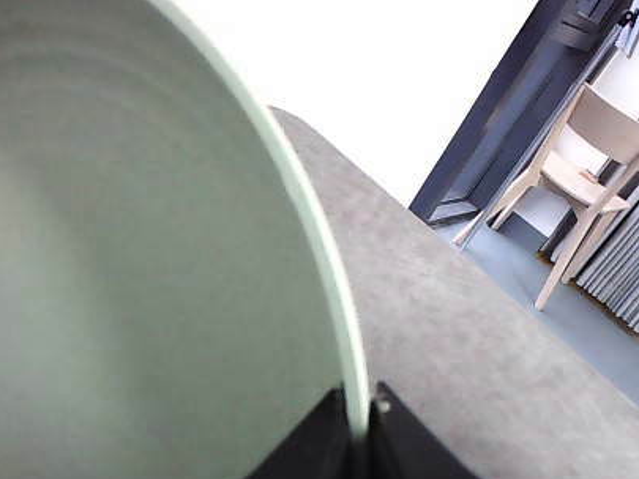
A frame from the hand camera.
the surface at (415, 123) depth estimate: 138.2 cm
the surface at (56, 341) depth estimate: 18.0 cm
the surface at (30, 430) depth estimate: 18.3 cm
